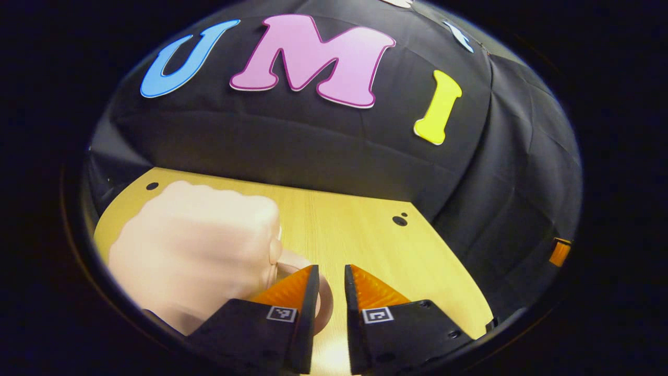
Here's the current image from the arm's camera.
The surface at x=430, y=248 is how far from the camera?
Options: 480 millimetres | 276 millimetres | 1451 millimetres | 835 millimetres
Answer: 480 millimetres
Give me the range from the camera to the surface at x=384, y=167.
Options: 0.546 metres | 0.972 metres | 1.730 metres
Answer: 0.546 metres
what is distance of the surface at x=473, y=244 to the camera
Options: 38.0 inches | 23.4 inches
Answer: 23.4 inches
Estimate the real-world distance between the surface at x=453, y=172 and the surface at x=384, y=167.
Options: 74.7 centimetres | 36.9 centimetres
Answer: 36.9 centimetres
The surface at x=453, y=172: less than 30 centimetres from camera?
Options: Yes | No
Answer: No
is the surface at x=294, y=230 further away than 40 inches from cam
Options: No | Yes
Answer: No
